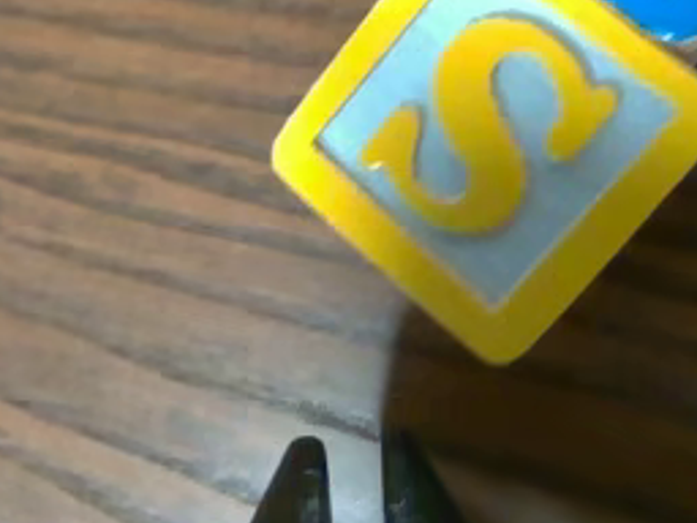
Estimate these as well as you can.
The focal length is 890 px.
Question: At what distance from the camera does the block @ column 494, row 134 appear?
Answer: around 7.6 cm

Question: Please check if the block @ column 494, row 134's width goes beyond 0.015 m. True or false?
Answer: true

